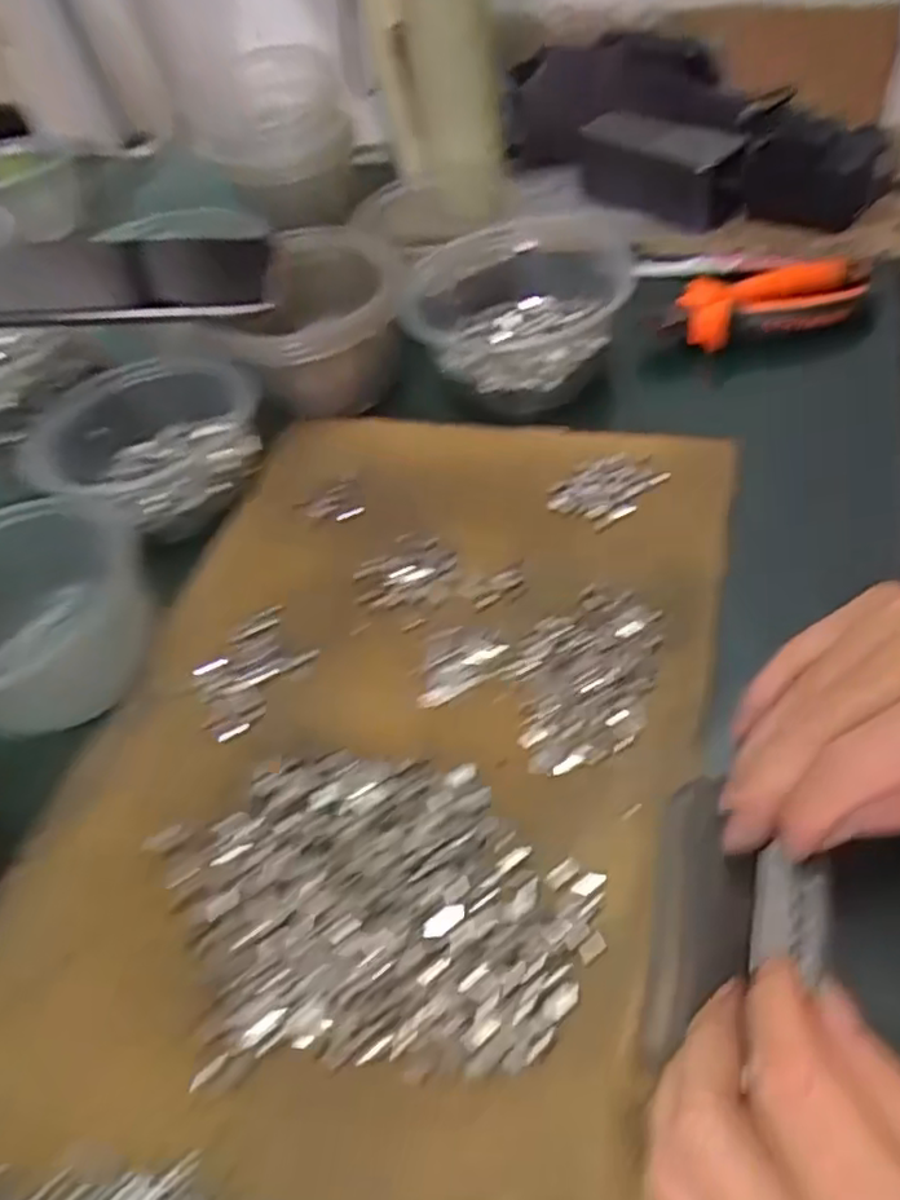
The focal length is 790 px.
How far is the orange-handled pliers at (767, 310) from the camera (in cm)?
50.9
